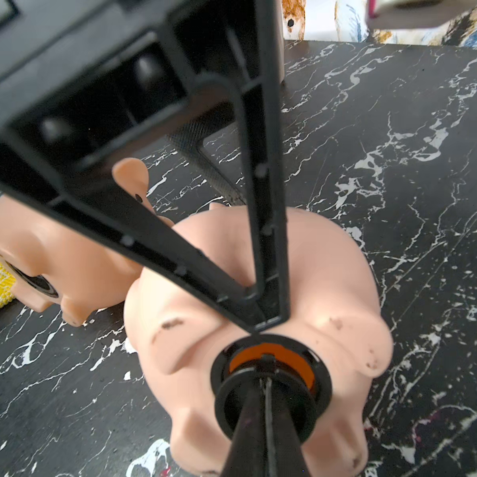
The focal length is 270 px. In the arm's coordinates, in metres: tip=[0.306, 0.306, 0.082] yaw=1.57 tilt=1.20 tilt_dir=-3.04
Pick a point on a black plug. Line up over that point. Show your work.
Black plug: at (222, 392)
Going straight down, the gripper lands at: (269, 394)
Error right in the image ≈ -0.011 m
Error up in the image ≈ -0.003 m
Image right, in the arm's axes = (cos(yaw), sin(yaw)) = (cos(1.57), sin(1.57)) = (0.001, 1.000)
Image up, in the arm's axes = (-sin(yaw), cos(yaw)) = (-1.000, 0.001)
Move = error right × image right + error up × image up = -0.011 × (0.001, 1.000) + (-0.003) × (-1.000, 0.001) = (0.003, -0.011) m
Goal = tip + move = (0.306, 0.306) + (0.003, -0.011) = (0.309, 0.295) m
Distance to move = √(0.003² + (-0.011)²) = 0.011 m
Already lined up (within 0.02 m)? 0.011 < 0.02, so yes
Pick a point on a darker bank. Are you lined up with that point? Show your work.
Darker bank: at (33, 243)
Going straight down, the gripper lands at: (269, 394)
Error right in the image ≈ -0.148 m
Error up in the image ≈ 0.083 m
Image right, in the arm's axes = (cos(yaw), sin(yaw)) = (cos(1.57), sin(1.57)) = (0.001, 1.000)
Image up, in the arm's axes = (-sin(yaw), cos(yaw)) = (-1.000, 0.001)
Move = error right × image right + error up × image up = -0.148 × (0.001, 1.000) + 0.083 × (-1.000, 0.001) = (-0.083, -0.148) m
Goal = tip + move = (0.306, 0.306) + (-0.083, -0.148) = (0.223, 0.158) m
Distance to move = √((-0.083)² + (-0.148)²) = 0.170 m
Lined up (within 0.02 m)? 0.170 ≥ 0.02, so no
